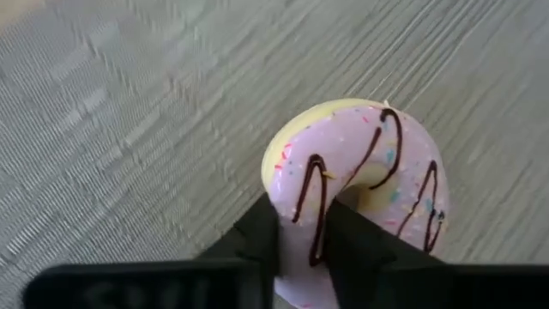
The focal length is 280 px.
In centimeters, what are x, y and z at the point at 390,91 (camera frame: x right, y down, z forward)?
(6.9, -4.0, 16.8)

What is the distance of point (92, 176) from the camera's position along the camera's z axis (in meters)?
0.13

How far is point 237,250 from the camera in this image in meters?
0.06

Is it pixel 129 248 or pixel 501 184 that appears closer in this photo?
pixel 129 248

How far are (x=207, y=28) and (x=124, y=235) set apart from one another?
0.373 ft

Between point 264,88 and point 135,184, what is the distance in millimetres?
82

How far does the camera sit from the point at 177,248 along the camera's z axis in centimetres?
13.5

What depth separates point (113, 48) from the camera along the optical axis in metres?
0.14

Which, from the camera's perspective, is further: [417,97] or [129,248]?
[417,97]

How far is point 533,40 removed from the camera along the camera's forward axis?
0.640 feet

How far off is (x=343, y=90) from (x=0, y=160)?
173 mm

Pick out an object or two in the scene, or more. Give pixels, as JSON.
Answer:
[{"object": "sprinkled donut", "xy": [356, 185]}]

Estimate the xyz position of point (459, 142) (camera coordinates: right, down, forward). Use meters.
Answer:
(0.115, -0.010, 0.174)

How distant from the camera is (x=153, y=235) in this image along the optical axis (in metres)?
0.13

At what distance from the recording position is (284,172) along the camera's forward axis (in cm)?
8.5

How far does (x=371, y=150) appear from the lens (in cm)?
9.2

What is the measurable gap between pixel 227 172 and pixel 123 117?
5.8cm
